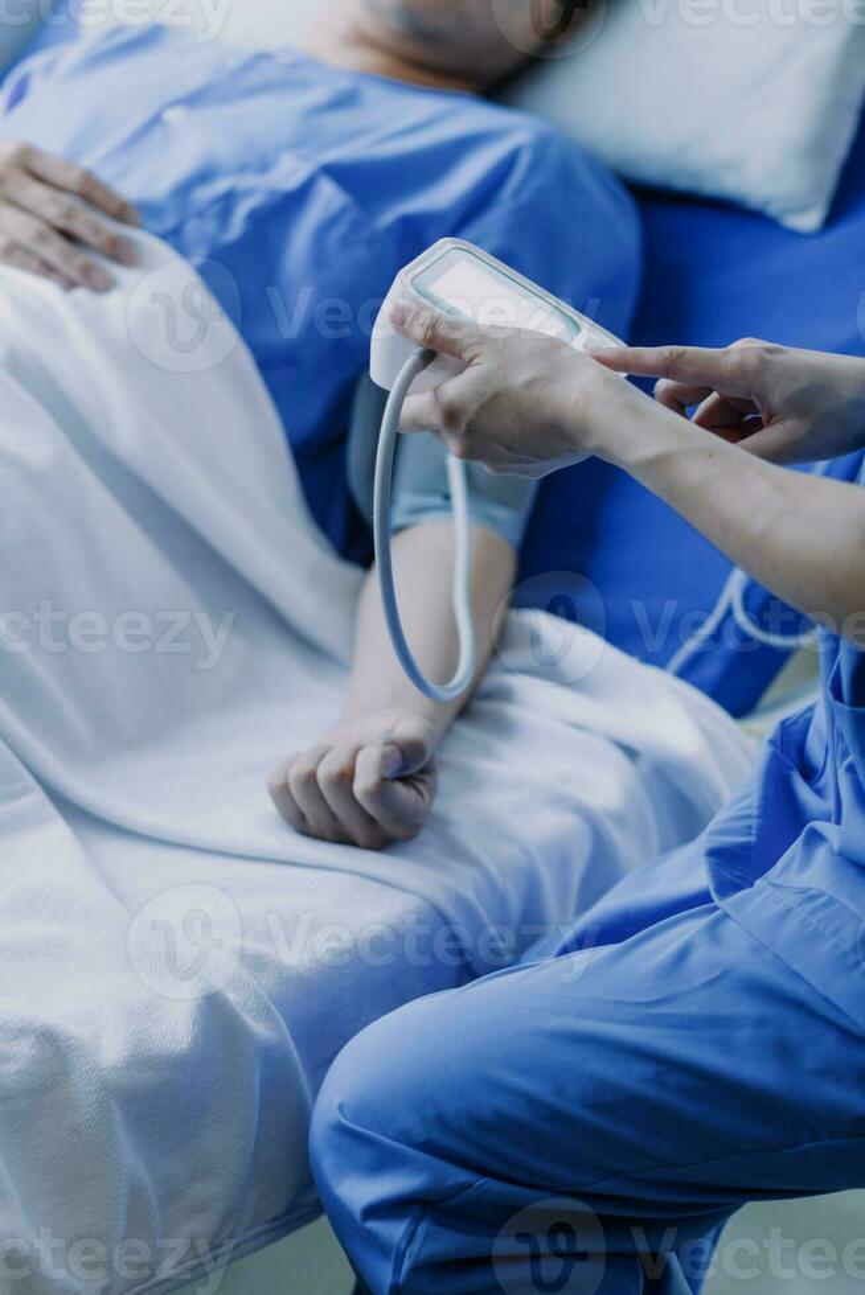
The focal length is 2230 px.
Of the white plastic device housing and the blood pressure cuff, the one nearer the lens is the white plastic device housing.
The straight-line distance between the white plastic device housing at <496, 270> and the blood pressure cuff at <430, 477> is 1 foot.
